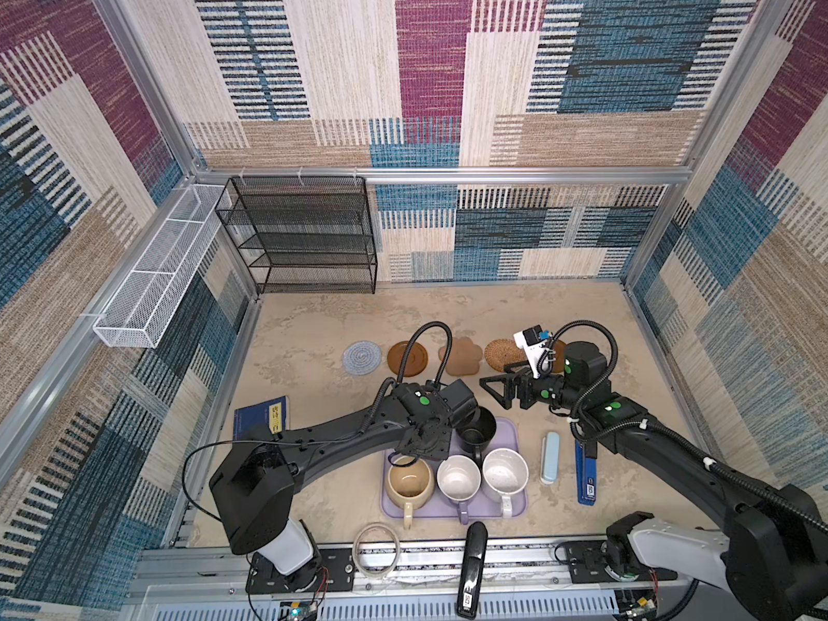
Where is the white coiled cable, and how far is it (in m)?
(369, 525), 0.788 m
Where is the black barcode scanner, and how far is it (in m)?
(475, 542), 0.729 m
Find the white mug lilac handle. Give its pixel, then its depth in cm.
(459, 476), 83.6 cm
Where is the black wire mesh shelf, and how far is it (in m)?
(295, 235), 1.121 m
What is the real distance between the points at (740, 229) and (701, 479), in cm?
60.7
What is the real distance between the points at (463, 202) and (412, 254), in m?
0.225
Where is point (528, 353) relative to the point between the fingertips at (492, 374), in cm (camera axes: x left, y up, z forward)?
-5.3, 4.9, -7.9
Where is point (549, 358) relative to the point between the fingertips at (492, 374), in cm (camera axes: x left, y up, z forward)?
-9.0, 4.1, -8.7
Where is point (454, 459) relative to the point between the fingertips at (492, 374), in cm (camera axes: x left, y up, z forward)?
8.0, -17.2, -0.7
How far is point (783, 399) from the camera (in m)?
0.734
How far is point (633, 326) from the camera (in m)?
1.123
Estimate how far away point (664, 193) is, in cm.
103.2
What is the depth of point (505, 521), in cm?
80.1
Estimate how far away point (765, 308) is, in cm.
76.8
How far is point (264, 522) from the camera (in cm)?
43.3
